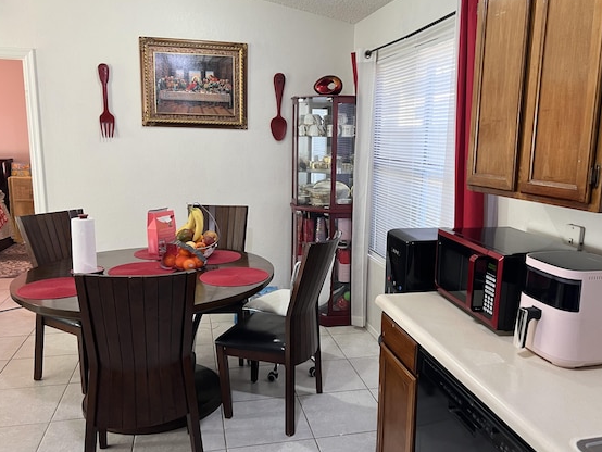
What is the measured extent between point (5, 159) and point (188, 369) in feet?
19.1

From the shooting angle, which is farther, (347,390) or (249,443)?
(347,390)

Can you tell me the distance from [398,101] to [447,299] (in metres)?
1.78

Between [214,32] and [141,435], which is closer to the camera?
[141,435]

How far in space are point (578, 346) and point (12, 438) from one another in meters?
2.53

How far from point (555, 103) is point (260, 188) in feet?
9.87

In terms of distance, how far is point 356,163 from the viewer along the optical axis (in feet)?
12.1

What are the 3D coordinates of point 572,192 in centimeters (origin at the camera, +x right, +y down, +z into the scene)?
(78, -10, 141)

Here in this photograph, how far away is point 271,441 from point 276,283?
6.93 ft

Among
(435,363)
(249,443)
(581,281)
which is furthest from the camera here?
(249,443)

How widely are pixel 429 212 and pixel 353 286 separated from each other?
109 centimetres

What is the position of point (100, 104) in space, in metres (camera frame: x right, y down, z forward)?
(-1.56, -0.94, 3.94)

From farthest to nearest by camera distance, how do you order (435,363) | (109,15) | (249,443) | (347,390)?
(109,15) → (347,390) → (249,443) → (435,363)

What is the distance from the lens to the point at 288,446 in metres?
2.41

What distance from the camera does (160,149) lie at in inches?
160

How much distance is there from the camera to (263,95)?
13.6 feet

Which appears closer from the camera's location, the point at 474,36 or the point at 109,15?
the point at 474,36

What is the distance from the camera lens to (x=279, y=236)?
4378 millimetres

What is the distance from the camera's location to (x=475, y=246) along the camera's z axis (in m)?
1.72

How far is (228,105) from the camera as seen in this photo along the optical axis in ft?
13.4

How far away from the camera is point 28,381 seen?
3016 mm

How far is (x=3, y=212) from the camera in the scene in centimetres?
605

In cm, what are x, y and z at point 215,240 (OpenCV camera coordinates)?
(-49, 9, 292)
